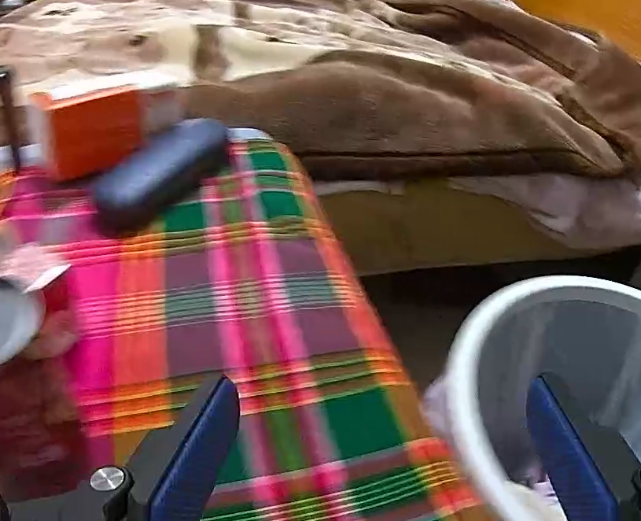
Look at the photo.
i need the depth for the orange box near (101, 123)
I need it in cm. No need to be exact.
about 37 centimetres
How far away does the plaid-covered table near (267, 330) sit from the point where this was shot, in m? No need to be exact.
about 0.27 metres
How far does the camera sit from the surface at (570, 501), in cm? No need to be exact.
about 8 centimetres
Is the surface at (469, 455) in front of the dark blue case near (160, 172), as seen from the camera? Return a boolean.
true
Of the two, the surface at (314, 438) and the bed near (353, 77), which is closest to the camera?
the surface at (314, 438)
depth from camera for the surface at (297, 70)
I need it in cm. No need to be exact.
about 72 centimetres
